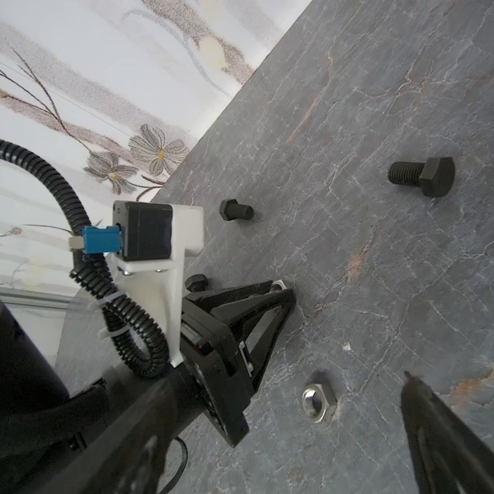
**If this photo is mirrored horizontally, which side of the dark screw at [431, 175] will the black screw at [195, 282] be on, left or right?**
Right.

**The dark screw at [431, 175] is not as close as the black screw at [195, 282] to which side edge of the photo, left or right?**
Left.

